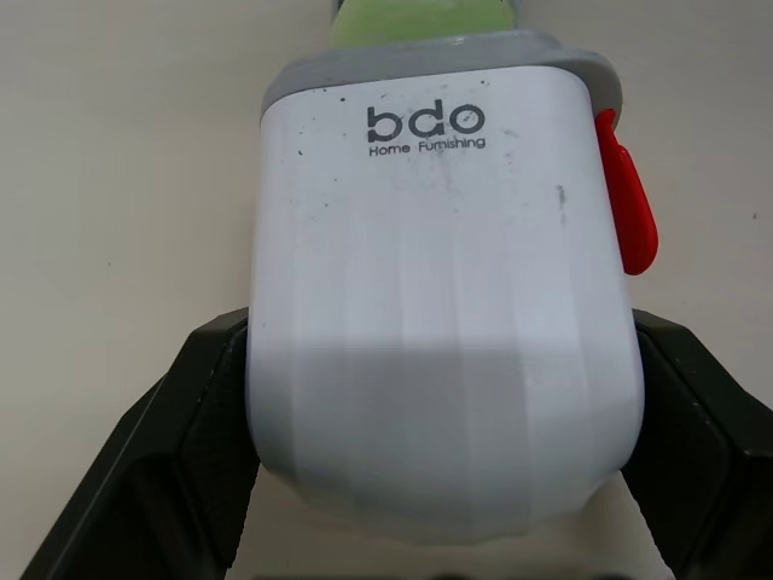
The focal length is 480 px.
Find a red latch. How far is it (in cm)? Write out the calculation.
Pixel: (628, 201)
Edge pixels: (611, 109), (645, 270)
Size in the image = sqrt((645 - 611)^2 + (270 - 109)^2) = 165 px
Real size ≈ 3.2 cm
Depth = focal length * real size / size in the image = 480 * 3.2 / 165 = 9.3 cm
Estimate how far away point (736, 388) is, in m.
0.064
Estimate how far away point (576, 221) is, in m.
0.070
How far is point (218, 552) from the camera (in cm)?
6.5
